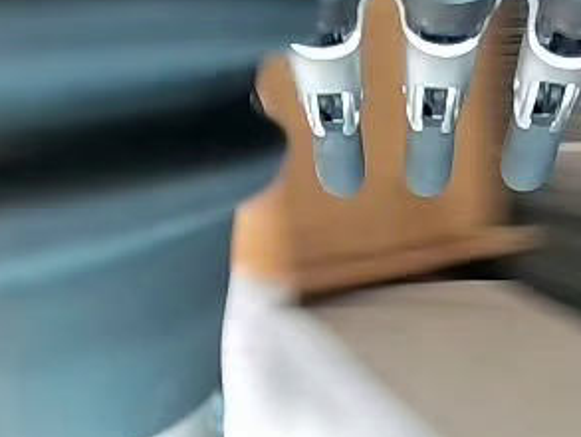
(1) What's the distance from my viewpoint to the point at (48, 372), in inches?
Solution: 3.1 inches
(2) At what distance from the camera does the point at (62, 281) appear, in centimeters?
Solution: 7.2 centimeters
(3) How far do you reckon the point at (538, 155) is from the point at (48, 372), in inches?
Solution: 5.1 inches
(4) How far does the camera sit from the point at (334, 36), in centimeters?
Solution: 14.1 centimeters
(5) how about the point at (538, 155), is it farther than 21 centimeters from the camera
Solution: no
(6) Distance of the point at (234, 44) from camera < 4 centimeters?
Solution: no
